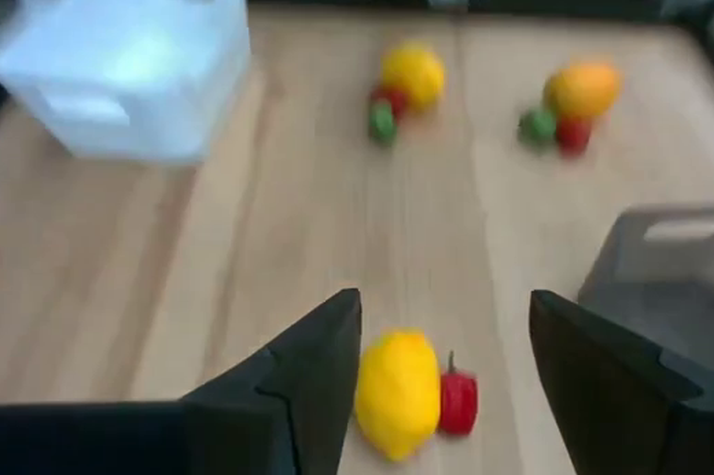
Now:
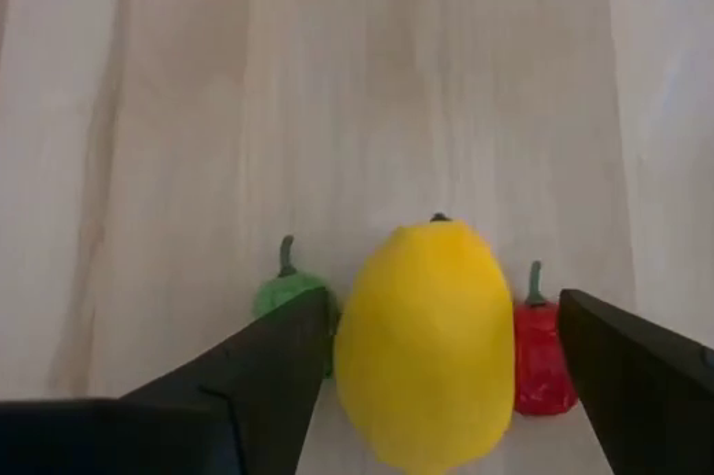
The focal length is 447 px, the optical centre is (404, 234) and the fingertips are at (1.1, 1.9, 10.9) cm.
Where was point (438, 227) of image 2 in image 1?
[408, 330]
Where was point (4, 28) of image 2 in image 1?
[180, 239]
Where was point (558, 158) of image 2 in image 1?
[461, 299]
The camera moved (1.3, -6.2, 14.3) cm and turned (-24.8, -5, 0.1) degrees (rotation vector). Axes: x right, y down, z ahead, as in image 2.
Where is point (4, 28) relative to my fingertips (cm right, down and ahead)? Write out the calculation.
In image 1: (180, 239)
Lens distortion: small
With the camera's turn undone = (180, 239) rotated by (24.8, 5, -0.1) degrees = (209, 38)
Shift in x = 209 - 4 = 205 px
Pixels from centre = 209 - 404 = -195 px
Depth = (focal length · move right - pixels from centre · move ahead) / shift = (447 · 1.3 - (-195) · 14.3) / 205 = (581.1 - (-2788.5)) / 205 = 3369.6 / 205 = 16.4 cm
Right of the camera ≈ -14.8 cm
Down from the camera ≈ -7.7 cm
From the fingertips = (right, down, depth) - fingertips = (-14.8, -7.7, 16.4) - (1.1, 1.9, 10.9) = (-15.9, -9.6, 5.5) cm
Between the fingers? no
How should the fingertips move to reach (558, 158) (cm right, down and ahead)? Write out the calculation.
In image 1: (461, 299)
Lens distortion: small
With the camera's turn undone = (461, 299) rotated by (24.8, 5, -0.1) degrees = (504, 101)
Shift in y = 101 - 158 = -57 px
Pixels from centre = 101 - 234 = -133 px
Depth = (focal length · move down - pixels from centre · move ahead) / shift = (447 · (-6.2) - (-133) · 14.3) / (-57) = (-2771.4 - (-1901.9)) / (-57) = -869.5 / (-57) = 15.3 cm
Right of the camera = (x - centre x) · depth / focal length = (558 - 404) · 15.3 / 447 = 5.3 cm
Down from the camera = (y - centre y) · depth / focal length = (158 - 234) · 15.3 / 447 = -2.6 cm
From the fingertips = (right, down, depth) - fingertips = (5.3, -2.6, 15.3) - (1.1, 1.9, 10.9) = (4.2, -4.5, 4.4) cm
Between the fingers? no
